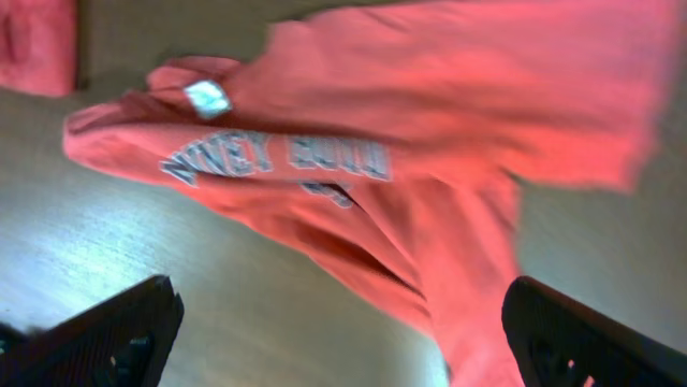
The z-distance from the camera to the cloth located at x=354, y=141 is 12.9 inches.
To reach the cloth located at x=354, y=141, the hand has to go right.
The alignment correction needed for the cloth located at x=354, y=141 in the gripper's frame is 0.5 inches right and 0.9 inches down.
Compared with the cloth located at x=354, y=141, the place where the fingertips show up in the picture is lower.
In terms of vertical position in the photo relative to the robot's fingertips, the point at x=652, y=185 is further up.
